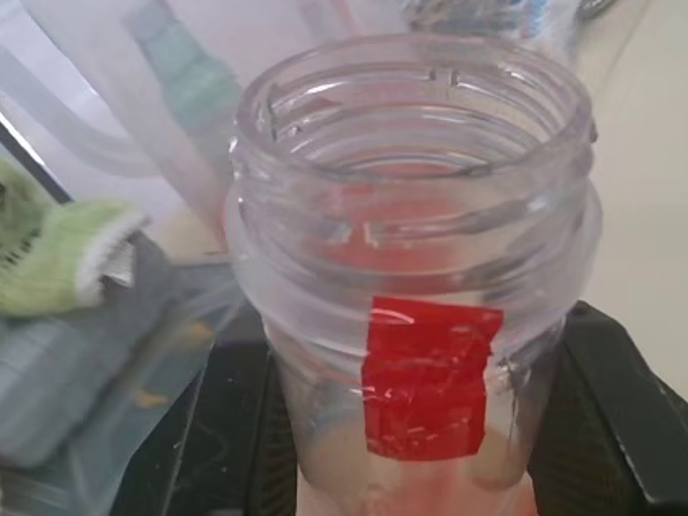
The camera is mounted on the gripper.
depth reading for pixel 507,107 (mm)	72
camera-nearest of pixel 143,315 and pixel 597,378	pixel 597,378
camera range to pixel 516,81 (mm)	69
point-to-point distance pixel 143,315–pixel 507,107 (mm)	268
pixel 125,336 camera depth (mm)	299
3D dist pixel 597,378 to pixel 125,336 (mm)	267
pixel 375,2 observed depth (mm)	335
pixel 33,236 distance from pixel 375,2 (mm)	205
